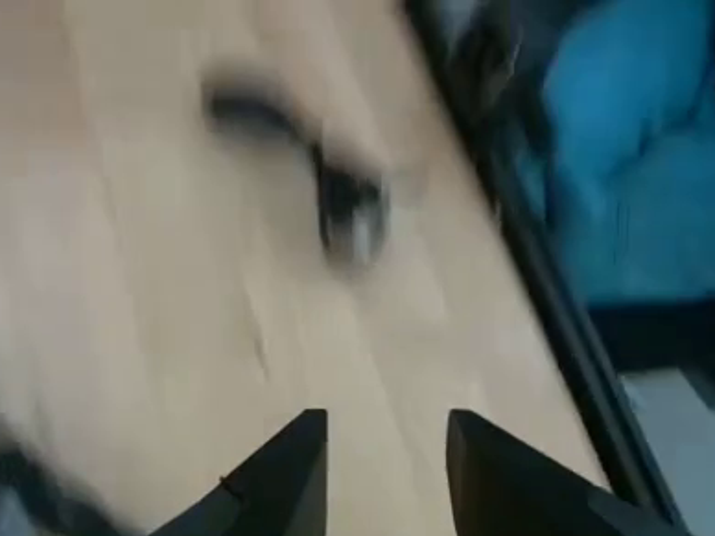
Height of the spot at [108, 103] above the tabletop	0 mm
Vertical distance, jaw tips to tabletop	140 mm
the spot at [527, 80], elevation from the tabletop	51 mm
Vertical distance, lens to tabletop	242 mm
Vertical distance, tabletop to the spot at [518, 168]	17 mm
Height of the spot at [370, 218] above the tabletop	27 mm
